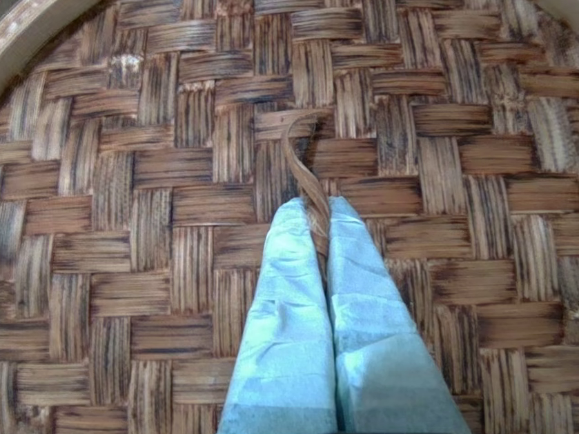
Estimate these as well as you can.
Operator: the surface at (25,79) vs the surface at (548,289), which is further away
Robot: surface at (25,79)
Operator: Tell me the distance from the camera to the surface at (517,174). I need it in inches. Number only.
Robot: 6.0
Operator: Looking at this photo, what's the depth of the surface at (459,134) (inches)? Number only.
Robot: 6.1
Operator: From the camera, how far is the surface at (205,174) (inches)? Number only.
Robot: 6.2
